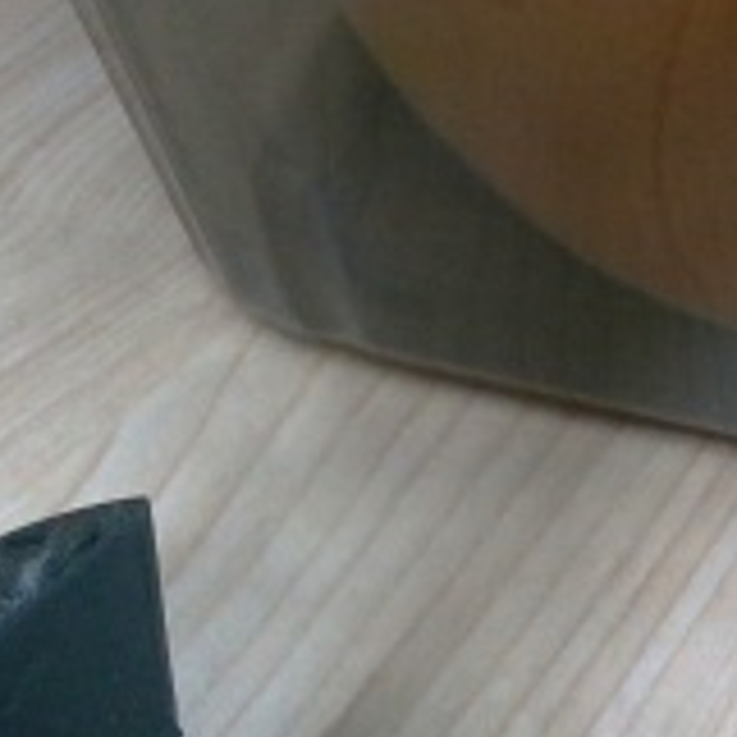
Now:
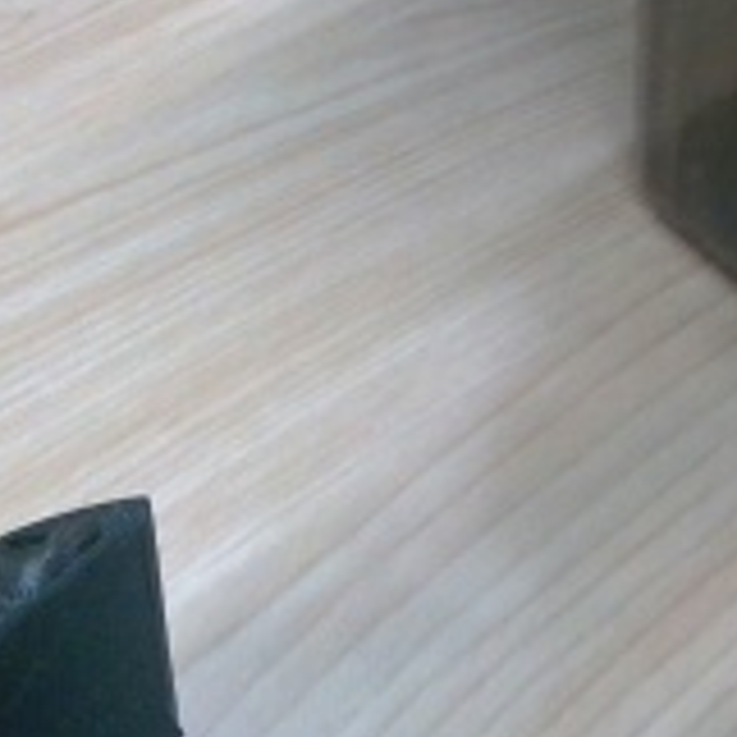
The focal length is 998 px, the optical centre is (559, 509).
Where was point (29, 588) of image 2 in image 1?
on the gripper
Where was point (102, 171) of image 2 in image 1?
out of view
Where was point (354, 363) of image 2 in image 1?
out of view
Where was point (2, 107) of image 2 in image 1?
out of view
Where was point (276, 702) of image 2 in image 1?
out of view
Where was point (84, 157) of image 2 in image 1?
out of view
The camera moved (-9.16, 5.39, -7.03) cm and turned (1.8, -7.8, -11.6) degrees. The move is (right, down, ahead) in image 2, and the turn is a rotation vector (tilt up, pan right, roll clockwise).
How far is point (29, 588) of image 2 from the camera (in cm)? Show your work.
In image 1: it moves with the camera, so can't triangulate
Depth by eye ≈ 7.3 cm
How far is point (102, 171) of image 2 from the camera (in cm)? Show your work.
In image 1: out of view, so can't triangulate
Depth by eye ≈ 20.4 cm
